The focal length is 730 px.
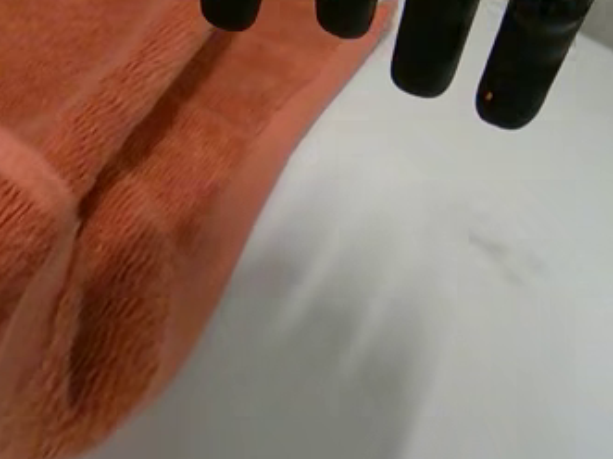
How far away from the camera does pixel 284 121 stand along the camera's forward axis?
32.1 cm

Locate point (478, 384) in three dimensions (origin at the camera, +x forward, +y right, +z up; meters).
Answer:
(0.246, 0.056, -0.051)

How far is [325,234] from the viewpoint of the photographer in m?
0.276

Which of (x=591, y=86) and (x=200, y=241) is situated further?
(x=591, y=86)

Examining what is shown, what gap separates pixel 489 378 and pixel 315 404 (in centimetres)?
6.9

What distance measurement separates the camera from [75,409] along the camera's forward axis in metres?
0.178

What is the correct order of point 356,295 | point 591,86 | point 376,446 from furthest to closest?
point 591,86 > point 356,295 > point 376,446

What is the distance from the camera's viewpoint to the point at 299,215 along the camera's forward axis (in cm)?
27.8

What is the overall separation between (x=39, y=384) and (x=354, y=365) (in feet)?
0.321

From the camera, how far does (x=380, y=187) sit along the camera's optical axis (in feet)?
1.031

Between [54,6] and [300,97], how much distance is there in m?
0.118

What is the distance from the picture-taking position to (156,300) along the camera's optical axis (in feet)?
0.694

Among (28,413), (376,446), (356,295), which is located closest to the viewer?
(28,413)

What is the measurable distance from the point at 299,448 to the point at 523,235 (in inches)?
6.70

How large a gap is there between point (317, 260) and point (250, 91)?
0.103 m

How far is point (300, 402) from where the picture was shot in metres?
0.211

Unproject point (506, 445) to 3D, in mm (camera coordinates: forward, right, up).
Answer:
(229, 61, -66)

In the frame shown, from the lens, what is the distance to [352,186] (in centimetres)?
30.7

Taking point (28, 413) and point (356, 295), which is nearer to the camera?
point (28, 413)

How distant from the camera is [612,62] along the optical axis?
0.602 m

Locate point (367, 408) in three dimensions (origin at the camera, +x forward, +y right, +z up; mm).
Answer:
(219, 18, -53)

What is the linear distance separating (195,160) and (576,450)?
0.164 meters

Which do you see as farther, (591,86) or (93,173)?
(591,86)
